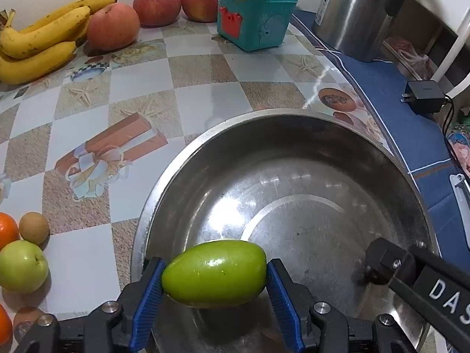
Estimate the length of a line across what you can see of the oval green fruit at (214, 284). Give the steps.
Physical size: about 3.5 cm
Opposite edges: (211, 240), (216, 308)
Size in the image = sqrt((216 - 211)^2 + (308 - 240)^2) = 68 px
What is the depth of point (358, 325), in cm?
6.7
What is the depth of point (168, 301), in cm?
12.7
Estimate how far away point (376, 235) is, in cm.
16.4
